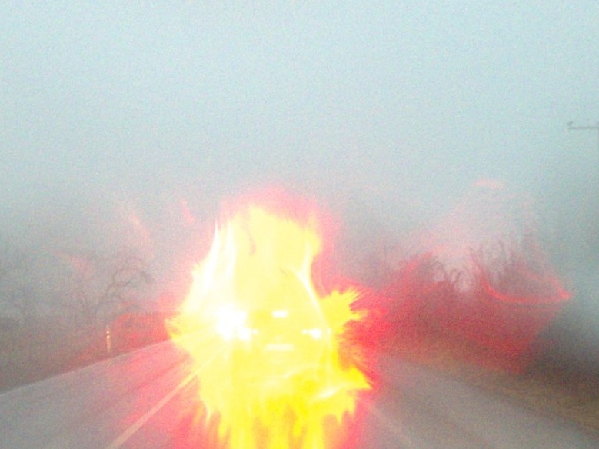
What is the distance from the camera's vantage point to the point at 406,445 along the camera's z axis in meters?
15.1

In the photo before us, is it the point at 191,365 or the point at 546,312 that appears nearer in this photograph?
the point at 191,365

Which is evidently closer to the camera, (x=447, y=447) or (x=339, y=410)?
(x=447, y=447)

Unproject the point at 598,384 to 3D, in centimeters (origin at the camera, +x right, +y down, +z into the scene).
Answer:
(580, 296, 2393)

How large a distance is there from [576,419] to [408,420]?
11.2 feet

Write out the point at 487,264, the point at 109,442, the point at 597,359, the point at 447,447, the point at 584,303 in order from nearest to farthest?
the point at 109,442 < the point at 447,447 < the point at 597,359 < the point at 584,303 < the point at 487,264

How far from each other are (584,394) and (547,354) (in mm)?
4784

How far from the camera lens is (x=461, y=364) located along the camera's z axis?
3687cm

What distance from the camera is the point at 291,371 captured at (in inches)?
854

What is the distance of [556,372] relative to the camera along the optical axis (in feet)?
92.4

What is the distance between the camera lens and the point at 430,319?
5085 centimetres

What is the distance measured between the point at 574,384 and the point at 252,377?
663 cm

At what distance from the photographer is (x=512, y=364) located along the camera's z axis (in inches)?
1227

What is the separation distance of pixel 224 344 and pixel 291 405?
5.11 ft

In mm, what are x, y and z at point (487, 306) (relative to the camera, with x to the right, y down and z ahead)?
(5896, 2439, 38849)

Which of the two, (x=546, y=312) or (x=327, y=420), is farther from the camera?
(x=546, y=312)

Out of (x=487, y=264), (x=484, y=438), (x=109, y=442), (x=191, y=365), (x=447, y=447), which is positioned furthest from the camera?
(x=487, y=264)

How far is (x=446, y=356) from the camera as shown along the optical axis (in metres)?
41.8

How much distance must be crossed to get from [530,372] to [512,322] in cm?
650

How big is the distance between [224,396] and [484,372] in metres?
12.9

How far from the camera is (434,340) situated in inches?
1913

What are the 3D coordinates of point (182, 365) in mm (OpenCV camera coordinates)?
(-2035, 2345, 21563)

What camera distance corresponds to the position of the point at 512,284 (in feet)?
124
